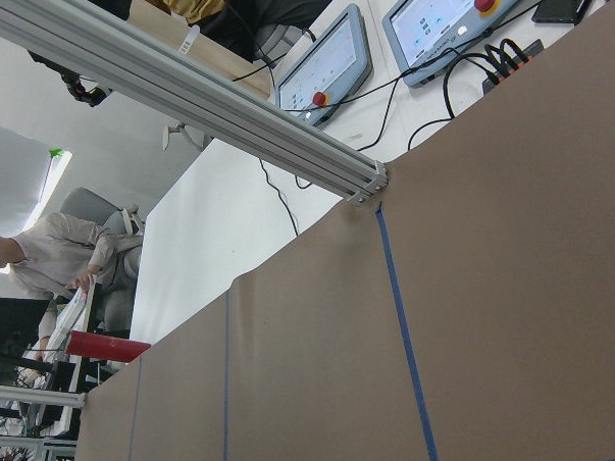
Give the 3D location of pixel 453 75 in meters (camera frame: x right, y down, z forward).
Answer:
(0.236, -0.250, 0.756)

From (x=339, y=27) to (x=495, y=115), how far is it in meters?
0.616

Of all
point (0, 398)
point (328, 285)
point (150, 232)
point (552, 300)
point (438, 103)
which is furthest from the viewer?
point (150, 232)

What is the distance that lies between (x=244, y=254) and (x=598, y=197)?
826mm

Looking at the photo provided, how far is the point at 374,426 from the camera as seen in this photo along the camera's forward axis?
542 millimetres

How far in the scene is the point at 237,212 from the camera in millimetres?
1230

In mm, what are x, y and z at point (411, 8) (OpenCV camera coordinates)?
(190, -405, 852)

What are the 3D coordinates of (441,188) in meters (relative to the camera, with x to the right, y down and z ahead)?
(0.162, -0.051, 0.569)

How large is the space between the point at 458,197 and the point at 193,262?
3.154ft

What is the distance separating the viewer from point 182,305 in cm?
132.2

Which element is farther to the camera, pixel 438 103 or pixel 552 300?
pixel 438 103

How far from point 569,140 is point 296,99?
73.7 centimetres

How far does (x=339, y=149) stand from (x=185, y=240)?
96.8 cm

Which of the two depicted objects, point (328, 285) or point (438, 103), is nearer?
point (328, 285)

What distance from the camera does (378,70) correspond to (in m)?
0.925

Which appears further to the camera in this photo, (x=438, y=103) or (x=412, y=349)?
(x=438, y=103)

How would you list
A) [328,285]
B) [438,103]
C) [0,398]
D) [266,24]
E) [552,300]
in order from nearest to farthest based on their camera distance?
1. [552,300]
2. [328,285]
3. [438,103]
4. [0,398]
5. [266,24]

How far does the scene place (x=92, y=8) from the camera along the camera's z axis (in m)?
0.428

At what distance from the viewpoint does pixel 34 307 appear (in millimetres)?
2024

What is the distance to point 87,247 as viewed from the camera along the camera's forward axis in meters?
2.512

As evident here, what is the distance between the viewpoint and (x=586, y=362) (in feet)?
1.276

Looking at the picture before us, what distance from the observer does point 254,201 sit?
46.36 inches

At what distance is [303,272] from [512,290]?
34.9 centimetres
